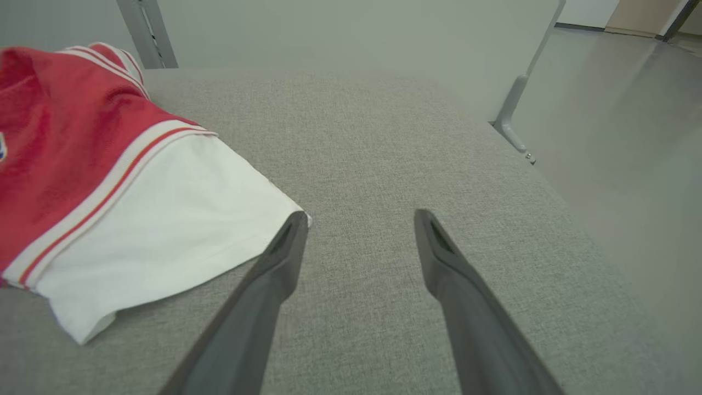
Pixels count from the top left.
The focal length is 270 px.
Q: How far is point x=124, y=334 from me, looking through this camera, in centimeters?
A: 12.9
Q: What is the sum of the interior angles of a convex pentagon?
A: The interior angles of a convex pentagon sum to 540 degrees.
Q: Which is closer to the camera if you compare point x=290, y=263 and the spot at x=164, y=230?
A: point x=290, y=263
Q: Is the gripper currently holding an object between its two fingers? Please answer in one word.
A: No
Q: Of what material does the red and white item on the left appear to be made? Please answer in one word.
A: Fabric
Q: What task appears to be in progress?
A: Handling or folding laundry
